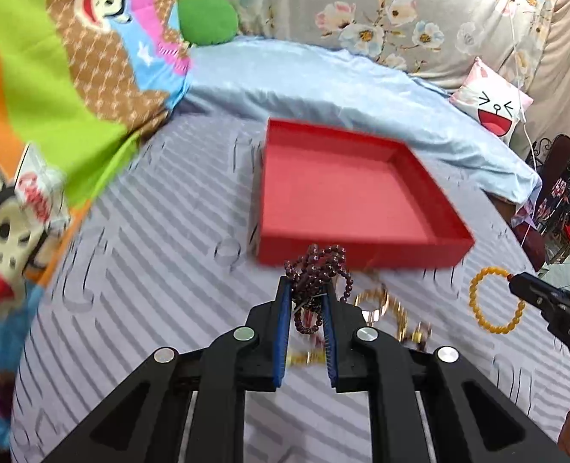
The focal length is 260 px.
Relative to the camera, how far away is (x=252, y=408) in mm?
160

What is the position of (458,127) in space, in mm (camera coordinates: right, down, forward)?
(567, -336, 676)

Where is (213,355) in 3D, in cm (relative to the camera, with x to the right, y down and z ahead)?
(-2.1, 3.5, 6.6)

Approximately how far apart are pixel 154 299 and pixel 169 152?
23.7cm

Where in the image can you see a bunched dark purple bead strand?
(320, 269)

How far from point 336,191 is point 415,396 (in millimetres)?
319

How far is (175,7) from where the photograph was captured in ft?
1.874

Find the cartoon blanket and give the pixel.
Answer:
(48, 100)

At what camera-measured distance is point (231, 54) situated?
738 mm

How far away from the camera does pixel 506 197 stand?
22.56 inches

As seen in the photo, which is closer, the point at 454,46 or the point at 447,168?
the point at 447,168

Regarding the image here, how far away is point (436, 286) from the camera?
25.9cm

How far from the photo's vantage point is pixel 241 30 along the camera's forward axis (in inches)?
38.51

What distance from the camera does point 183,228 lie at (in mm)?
262

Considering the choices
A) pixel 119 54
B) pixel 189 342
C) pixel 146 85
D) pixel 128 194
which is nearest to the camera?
pixel 189 342

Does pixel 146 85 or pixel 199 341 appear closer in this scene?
pixel 199 341

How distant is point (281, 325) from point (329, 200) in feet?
0.872

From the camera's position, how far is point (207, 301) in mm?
215

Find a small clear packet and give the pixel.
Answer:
(40, 194)

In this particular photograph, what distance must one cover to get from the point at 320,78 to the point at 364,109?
0.229 m
